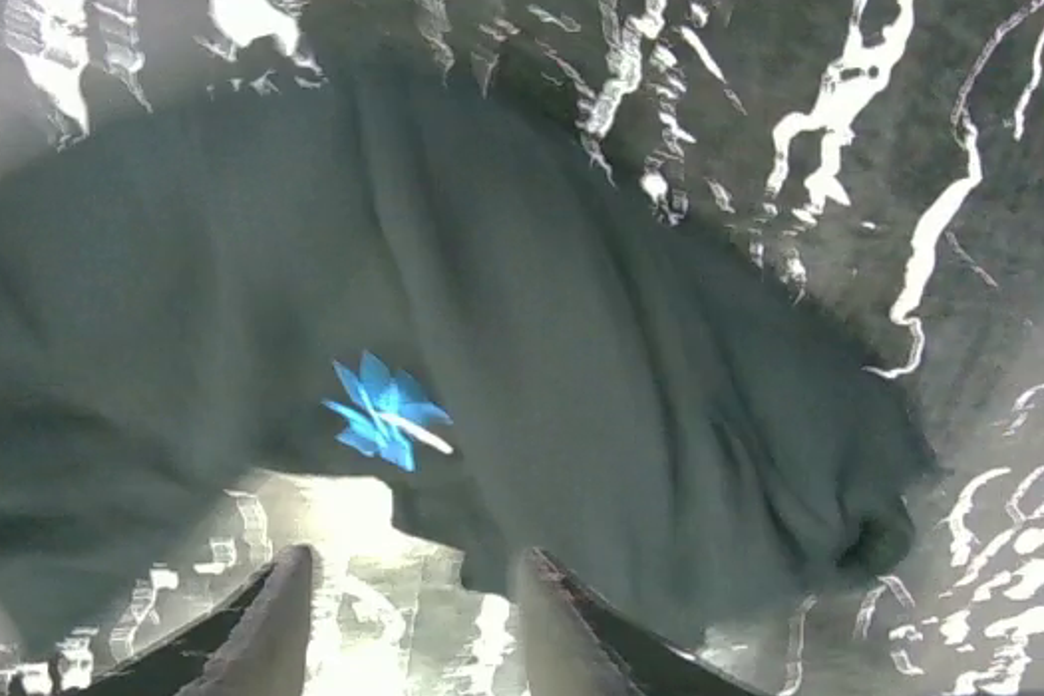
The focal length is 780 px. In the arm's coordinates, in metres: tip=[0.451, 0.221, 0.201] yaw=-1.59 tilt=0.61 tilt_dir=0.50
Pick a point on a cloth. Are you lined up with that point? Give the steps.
Cloth: at (30, 388)
Where the gripper would land, going straight down: (555, 374)
Offset right in the picture ≈ -0.252 m
Offset up in the picture ≈ -0.025 m
Picture right, in the arm's axes = (cos(yaw), sin(yaw)) = (cos(-1.59), sin(-1.59)) = (-0.019, -1.000)
Picture up, in the arm's axes = (-sin(yaw), cos(yaw)) = (1.000, -0.019)
Move = offset right * picture right + offset up * picture up = -0.252 * (-0.019, -1.000) + (-0.025) * (1.000, -0.019) = (-0.020, 0.252) m
New position = tip + move = (0.451, 0.221) + (-0.020, 0.252) = (0.431, 0.473) m
Length of the move = sqrt((-0.020)^2 + 0.252^2) = 0.253 m
Lined up (within 0.02 m)? 0.253 >= 0.02, so no
